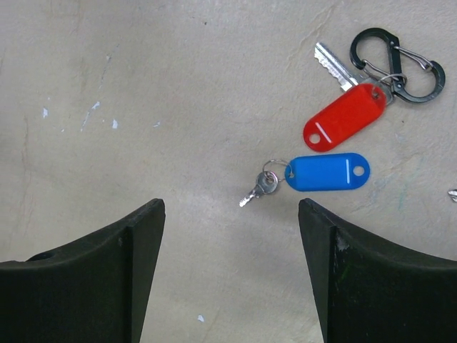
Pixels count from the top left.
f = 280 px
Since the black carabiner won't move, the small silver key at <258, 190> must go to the right in the image to meet it.
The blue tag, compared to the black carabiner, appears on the left side in the image.
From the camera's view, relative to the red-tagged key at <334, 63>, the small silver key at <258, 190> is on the left.
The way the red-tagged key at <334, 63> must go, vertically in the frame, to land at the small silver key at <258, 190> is down.
